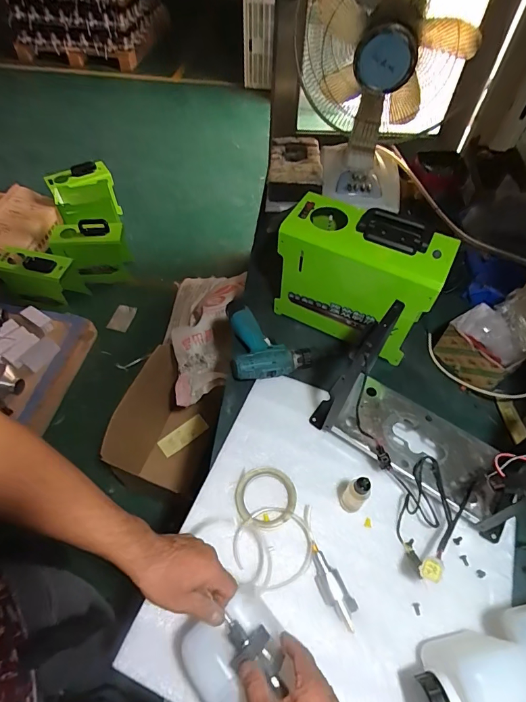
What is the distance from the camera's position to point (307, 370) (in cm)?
83.8

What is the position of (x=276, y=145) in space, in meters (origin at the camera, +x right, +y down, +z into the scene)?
(0.044, -0.646, 1.235)

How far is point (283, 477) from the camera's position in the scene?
683 mm

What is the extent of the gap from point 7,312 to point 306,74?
1.65 metres

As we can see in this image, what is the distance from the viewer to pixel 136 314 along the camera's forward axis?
1.81m

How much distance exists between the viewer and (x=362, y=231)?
28.29 inches

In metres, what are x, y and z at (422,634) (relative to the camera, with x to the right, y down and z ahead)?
(0.229, 0.408, 0.565)

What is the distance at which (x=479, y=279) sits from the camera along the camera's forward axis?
38.06 inches

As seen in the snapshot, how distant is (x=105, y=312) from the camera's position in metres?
1.76

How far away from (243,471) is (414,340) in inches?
19.22

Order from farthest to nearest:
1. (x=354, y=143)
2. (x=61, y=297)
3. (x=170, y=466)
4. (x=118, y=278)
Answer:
(x=118, y=278), (x=61, y=297), (x=170, y=466), (x=354, y=143)

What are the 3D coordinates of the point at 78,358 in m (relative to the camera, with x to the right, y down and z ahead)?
(-0.737, 0.031, 1.568)

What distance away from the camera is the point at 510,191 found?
1.02m

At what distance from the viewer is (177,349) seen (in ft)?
3.97

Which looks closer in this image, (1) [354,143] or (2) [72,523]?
(2) [72,523]

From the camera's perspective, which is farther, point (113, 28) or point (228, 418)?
point (113, 28)

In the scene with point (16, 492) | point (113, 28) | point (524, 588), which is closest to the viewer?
point (16, 492)

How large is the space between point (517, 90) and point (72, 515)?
1.91 meters

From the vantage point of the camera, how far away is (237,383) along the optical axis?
810mm

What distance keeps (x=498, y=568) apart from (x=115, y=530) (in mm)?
586

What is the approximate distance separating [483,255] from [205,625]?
0.97 meters

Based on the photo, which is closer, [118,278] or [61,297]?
[61,297]

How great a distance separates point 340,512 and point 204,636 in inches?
11.43
